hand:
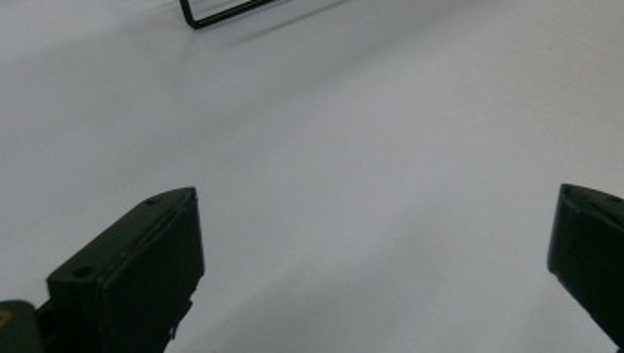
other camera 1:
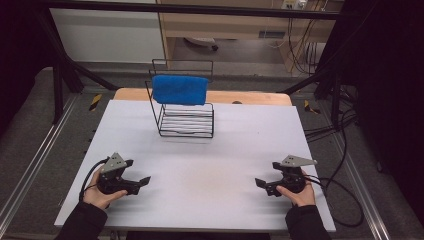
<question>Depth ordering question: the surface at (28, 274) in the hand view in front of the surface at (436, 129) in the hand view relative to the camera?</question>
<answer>Yes</answer>
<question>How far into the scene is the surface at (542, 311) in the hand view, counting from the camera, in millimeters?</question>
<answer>Roughly 130 millimetres</answer>
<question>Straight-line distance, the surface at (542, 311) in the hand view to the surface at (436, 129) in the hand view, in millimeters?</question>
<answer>Roughly 87 millimetres</answer>
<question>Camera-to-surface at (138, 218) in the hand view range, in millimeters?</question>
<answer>Roughly 80 millimetres</answer>
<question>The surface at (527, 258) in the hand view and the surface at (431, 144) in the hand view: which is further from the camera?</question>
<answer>The surface at (431, 144) in the hand view</answer>
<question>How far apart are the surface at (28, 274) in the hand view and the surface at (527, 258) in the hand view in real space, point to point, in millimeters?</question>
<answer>Roughly 176 millimetres</answer>
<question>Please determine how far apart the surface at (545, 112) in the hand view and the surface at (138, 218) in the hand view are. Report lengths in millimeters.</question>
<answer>Roughly 187 millimetres</answer>
